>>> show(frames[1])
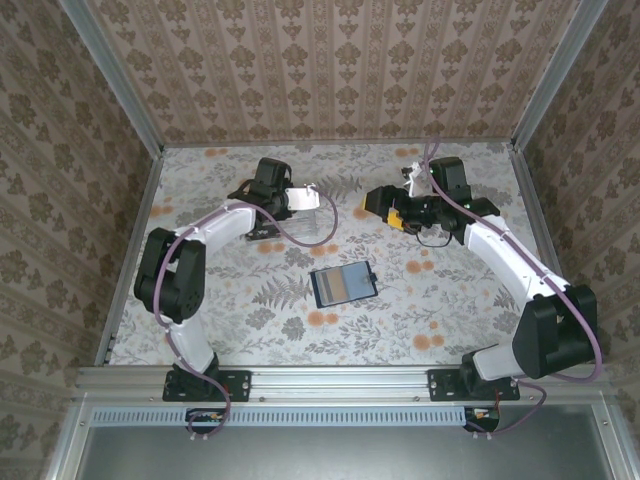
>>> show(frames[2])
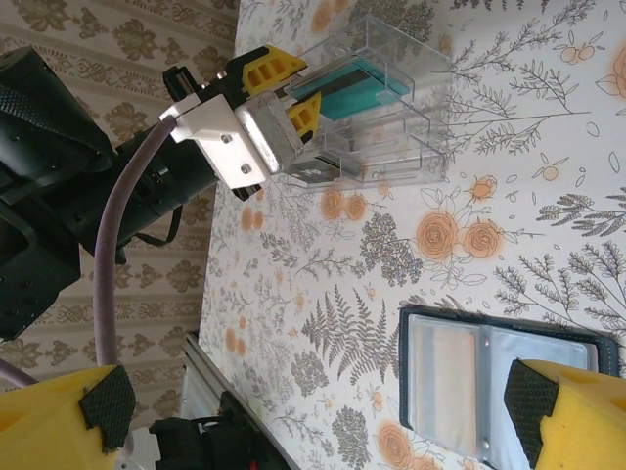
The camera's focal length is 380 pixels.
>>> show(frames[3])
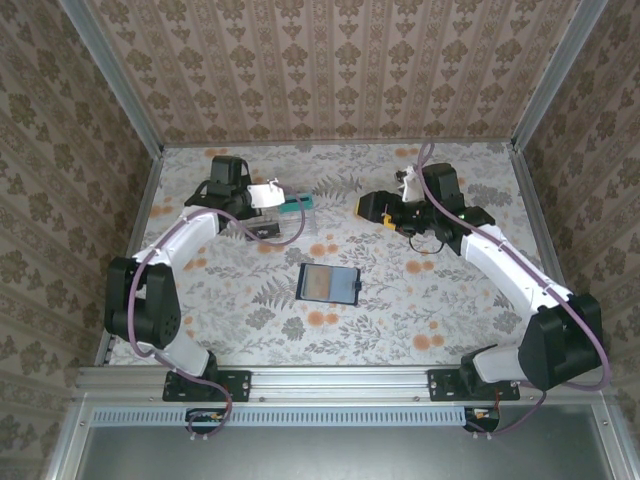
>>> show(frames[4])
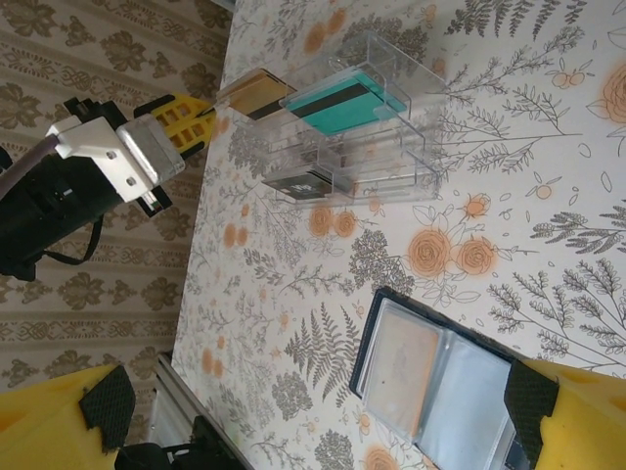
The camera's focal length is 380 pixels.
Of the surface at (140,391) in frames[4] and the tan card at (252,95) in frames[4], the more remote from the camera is the surface at (140,391) in frames[4].
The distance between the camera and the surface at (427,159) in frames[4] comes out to 33 cm.
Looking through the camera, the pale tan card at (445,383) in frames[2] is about 29 cm away.
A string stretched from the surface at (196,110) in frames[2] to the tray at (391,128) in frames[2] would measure 21 cm.
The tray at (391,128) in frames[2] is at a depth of 37 cm.
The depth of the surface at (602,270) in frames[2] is 23 cm.
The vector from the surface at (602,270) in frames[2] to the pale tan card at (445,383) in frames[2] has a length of 14 cm.
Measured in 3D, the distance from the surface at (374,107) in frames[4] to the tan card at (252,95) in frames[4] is 13 cm.
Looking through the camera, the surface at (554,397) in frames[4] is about 8 cm away.
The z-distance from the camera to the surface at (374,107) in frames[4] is 30 cm.
